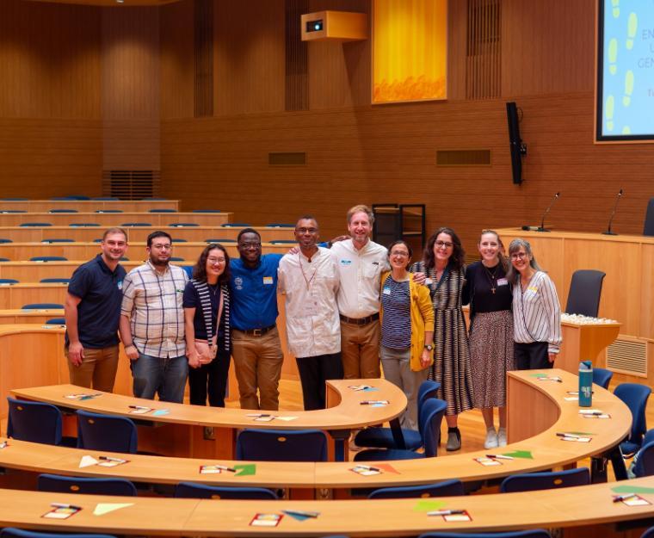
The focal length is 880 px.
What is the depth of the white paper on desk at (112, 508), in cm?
350.0
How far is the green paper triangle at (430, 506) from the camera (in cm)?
354.3
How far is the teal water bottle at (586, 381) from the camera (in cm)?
519.5
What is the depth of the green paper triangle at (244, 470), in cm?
408.0
